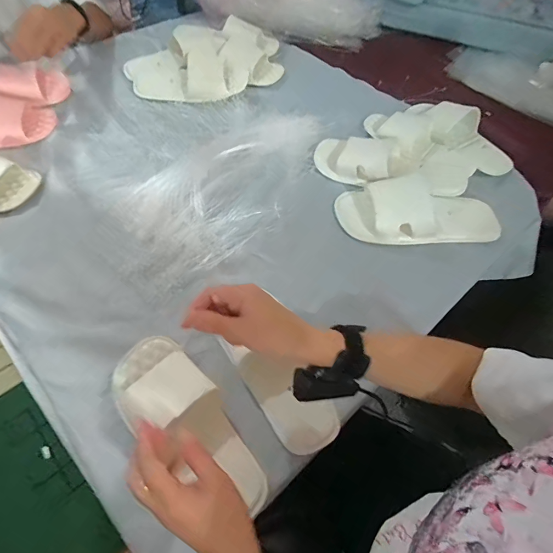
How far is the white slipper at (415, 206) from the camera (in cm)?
63.4
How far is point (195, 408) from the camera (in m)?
0.404
